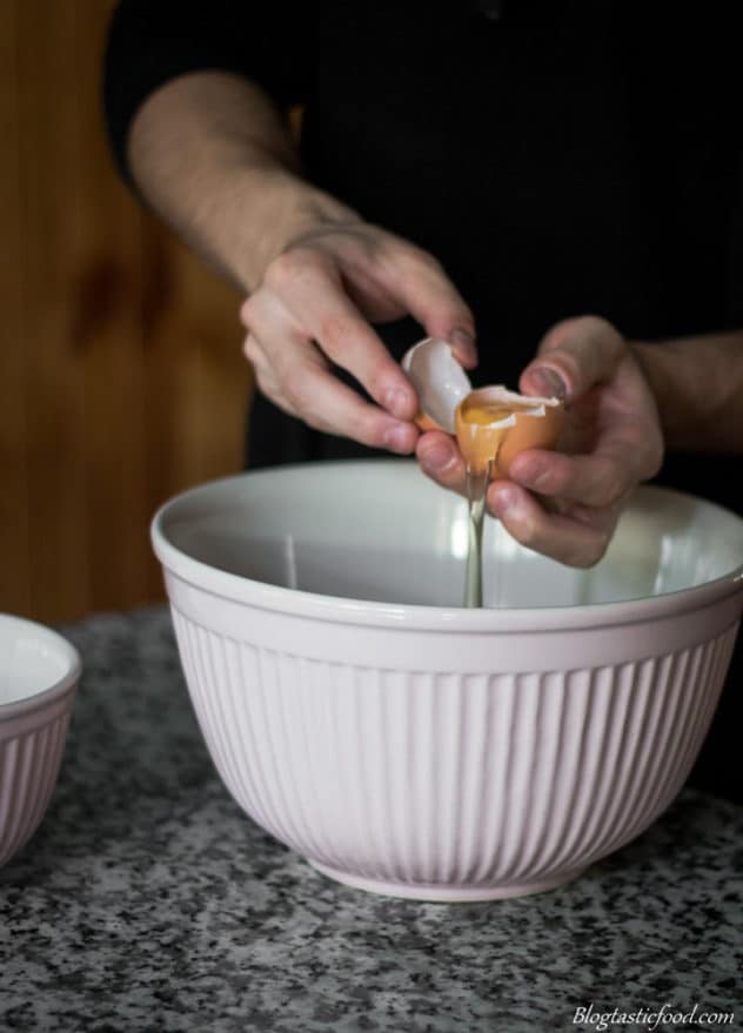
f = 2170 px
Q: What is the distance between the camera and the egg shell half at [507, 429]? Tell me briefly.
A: About 33.3 inches.
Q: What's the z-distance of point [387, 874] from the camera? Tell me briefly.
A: About 31.7 inches from the camera.
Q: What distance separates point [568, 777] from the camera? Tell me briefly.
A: About 30.8 inches from the camera.
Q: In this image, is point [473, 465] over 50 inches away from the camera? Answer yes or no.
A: No.
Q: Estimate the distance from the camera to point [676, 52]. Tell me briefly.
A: Approximately 42.7 inches.
